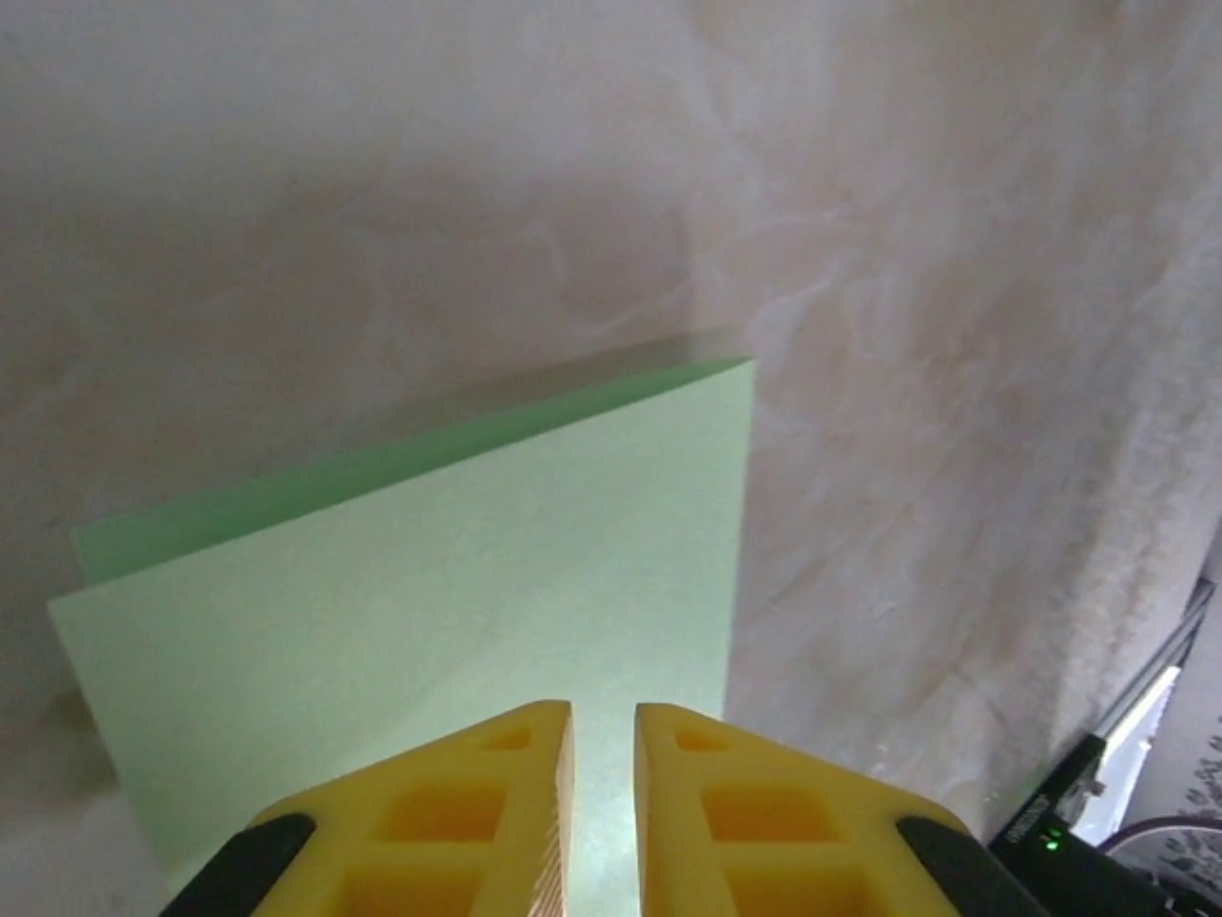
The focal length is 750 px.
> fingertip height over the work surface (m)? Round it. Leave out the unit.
0.03
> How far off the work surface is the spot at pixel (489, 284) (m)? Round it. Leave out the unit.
0.00
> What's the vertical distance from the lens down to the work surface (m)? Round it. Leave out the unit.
0.08
